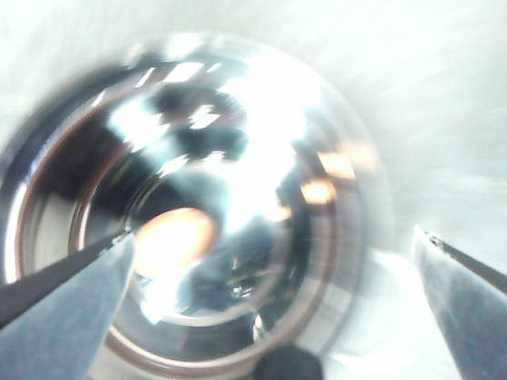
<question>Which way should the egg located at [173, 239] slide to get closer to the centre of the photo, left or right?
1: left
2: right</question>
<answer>2: right</answer>
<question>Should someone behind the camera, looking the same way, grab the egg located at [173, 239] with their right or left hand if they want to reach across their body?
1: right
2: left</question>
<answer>1: right</answer>
